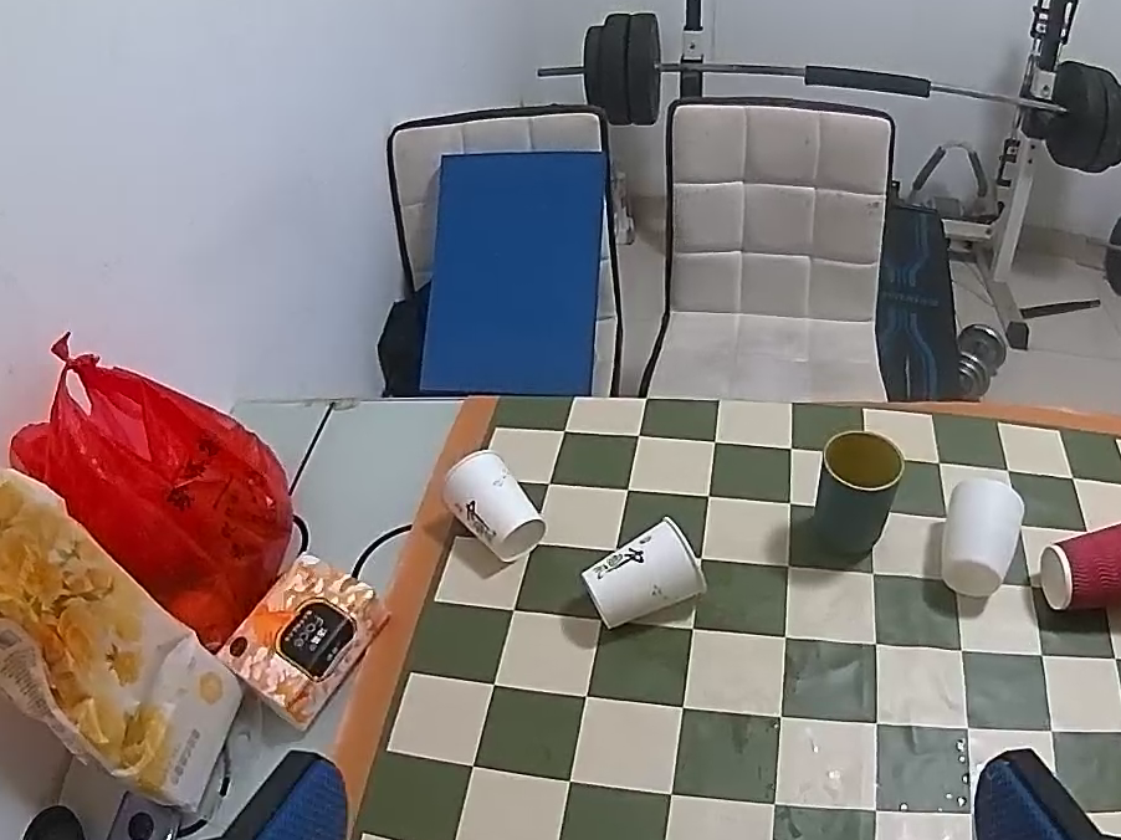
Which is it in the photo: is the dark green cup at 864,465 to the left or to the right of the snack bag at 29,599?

right

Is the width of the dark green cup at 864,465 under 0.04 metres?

no

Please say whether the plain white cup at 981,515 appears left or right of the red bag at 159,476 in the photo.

right

